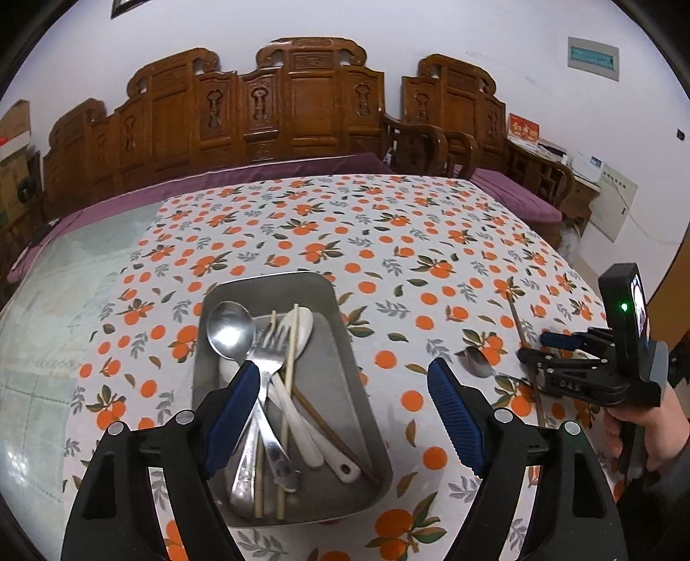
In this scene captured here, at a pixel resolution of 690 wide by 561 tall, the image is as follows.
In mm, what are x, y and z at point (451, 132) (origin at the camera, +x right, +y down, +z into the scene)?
(380, -575, 763)

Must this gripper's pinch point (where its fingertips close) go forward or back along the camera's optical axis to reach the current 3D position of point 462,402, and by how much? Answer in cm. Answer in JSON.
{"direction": "back", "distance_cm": 4.8}

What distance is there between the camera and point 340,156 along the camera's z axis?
3.684ft

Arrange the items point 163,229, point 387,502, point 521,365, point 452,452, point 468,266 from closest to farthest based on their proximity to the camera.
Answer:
point 387,502 < point 452,452 < point 521,365 < point 468,266 < point 163,229

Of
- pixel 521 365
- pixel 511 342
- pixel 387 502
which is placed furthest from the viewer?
pixel 511 342

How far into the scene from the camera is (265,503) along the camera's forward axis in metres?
0.143

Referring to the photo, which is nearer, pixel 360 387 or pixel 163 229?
pixel 360 387

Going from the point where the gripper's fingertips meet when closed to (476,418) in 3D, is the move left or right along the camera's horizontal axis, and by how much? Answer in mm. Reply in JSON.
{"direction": "right", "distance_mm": 44}

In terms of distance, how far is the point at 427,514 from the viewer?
5.58 inches

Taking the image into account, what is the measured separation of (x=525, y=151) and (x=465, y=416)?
1616mm

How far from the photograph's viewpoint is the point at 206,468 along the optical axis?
0.057 metres

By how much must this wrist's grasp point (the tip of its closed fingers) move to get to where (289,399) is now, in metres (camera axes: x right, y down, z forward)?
(-0.043, 0.047, 0.062)

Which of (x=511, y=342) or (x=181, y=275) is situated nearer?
(x=511, y=342)

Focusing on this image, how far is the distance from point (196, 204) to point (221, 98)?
0.840 m

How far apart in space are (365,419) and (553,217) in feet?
4.051

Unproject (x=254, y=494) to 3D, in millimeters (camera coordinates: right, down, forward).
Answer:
(-67, 148, 146)

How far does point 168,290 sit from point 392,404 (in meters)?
0.309

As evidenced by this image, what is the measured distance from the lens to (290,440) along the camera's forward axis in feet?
0.602

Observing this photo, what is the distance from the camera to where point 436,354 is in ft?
0.830

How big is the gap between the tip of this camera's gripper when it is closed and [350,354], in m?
0.078

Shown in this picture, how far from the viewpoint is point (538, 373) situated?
9.06 inches

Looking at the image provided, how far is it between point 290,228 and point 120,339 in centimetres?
30.3

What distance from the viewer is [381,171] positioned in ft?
3.232

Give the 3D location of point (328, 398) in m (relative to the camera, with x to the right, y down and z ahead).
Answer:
(-0.013, 0.090, 0.214)

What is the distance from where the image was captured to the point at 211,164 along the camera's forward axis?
1.022 meters

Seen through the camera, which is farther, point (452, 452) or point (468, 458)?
point (452, 452)

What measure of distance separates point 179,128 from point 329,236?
1.138 m
